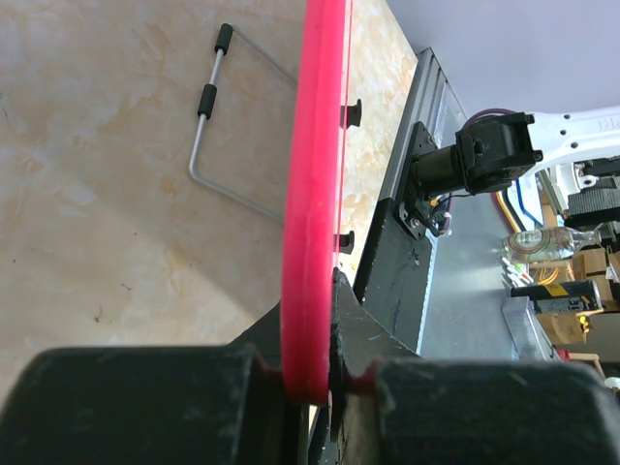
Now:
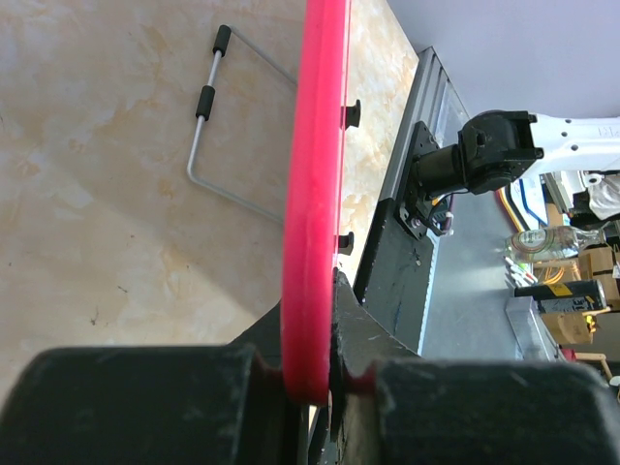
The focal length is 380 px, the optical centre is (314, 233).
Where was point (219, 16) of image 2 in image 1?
[221, 15]
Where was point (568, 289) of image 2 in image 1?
[564, 289]
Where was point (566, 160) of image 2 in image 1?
[565, 158]
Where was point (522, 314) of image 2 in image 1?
[519, 314]
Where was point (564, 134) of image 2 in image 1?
[563, 132]
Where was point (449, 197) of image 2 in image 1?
[448, 197]
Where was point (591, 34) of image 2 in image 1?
[588, 37]
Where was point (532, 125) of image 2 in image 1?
[529, 126]
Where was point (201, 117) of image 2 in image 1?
[202, 115]
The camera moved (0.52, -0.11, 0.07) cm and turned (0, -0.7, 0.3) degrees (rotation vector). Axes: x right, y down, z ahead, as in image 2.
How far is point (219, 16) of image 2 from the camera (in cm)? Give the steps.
Match in image 1: (221, 15)
Lens distortion: small
Corrected for the turn = (221, 15) rotated by (0, 0.7, -0.3) degrees = (225, 16)
Disparity in x = 225 − 219 = 6 px, too small to triangulate
Depth by eye ≈ 32.7 cm
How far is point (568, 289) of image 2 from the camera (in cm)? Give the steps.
Match in image 1: (564, 289)
Lens distortion: small
Corrected for the turn = (564, 289) rotated by (0, 0.7, -0.3) degrees = (571, 288)
Disparity in x = 571 − 568 = 3 px, too small to triangulate
Depth by eye ≈ 70.3 cm
